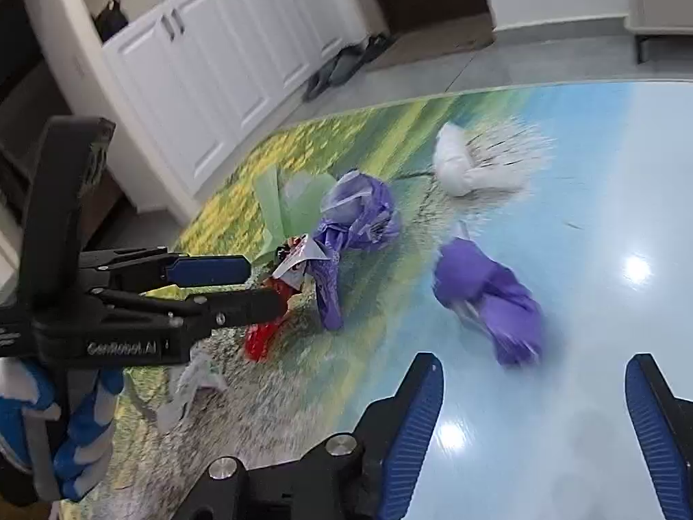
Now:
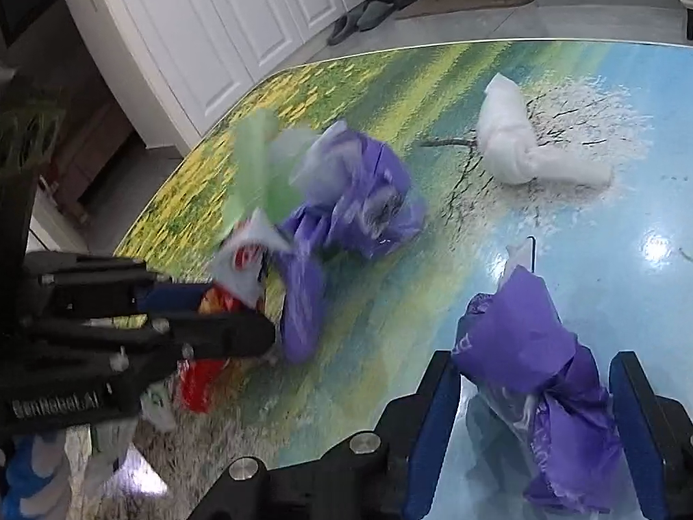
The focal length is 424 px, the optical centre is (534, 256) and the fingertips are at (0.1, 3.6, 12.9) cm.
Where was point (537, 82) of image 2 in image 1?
[478, 125]
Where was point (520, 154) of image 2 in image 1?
[461, 175]
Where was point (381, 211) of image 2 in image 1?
[379, 225]
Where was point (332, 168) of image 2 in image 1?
[350, 201]
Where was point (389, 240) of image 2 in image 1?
[382, 242]
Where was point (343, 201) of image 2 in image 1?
[357, 222]
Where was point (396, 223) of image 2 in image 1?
[386, 231]
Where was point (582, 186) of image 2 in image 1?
[503, 191]
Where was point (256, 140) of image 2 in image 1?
[273, 186]
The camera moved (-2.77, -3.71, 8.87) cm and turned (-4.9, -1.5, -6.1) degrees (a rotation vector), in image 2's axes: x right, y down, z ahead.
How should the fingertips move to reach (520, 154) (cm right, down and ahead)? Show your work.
In image 1: (461, 175)
Lens distortion: small
With the camera's turn undone = (461, 175) rotated by (4.9, 1.5, 6.1) degrees = (482, 130)
Parallax in x = 482 - 520 = -38 px
Pixels from centre = 482 - 534 = -52 px
Depth = (focal length * move right - pixels from centre * move ahead) / parallax = (424 * (-2.77) - (-52) * 8.87) / (-38) = (-1174.48 - (-461.24)) / (-38) = -713.24 / (-38) = 18.8 cm
Right of the camera = (x - centre x) * depth / focal length = (520 - 534) * 18.8 / 424 = -0.6 cm
Down from the camera = (y - centre y) * depth / focal length = (154 - 256) * 18.8 / 424 = -4.5 cm
From the fingertips = (right, down, depth) - fingertips = (-0.6, -4.5, 18.8) - (0.1, 3.6, 12.9) = (-0.7, -8.1, 5.9) cm
Would closing now pinch that exact spot? no
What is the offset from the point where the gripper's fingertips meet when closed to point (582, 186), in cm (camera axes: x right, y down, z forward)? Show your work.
In image 1: (503, 191)
Lens distortion: small
With the camera's turn undone = (503, 191) rotated by (4.9, 1.5, 6.1) degrees = (523, 151)
Parallax in x = 523 - 582 = -59 px
Pixels from centre = 523 - 534 = -11 px
Depth = (focal length * move right - pixels from centre * move ahead) / parallax = (424 * (-2.77) - (-11) * 8.87) / (-59) = (-1174.48 - (-97.57)) / (-59) = -1076.91 / (-59) = 18.3 cm
Right of the camera = (x - centre x) * depth / focal length = (582 - 534) * 18.3 / 424 = 2.1 cm
Down from the camera = (y - centre y) * depth / focal length = (186 - 256) * 18.3 / 424 = -3.0 cm
From the fingertips = (right, down, depth) - fingertips = (2.1, -3.0, 18.3) - (0.1, 3.6, 12.9) = (2.0, -6.6, 5.4) cm
Would closing now pinch that exact spot? no
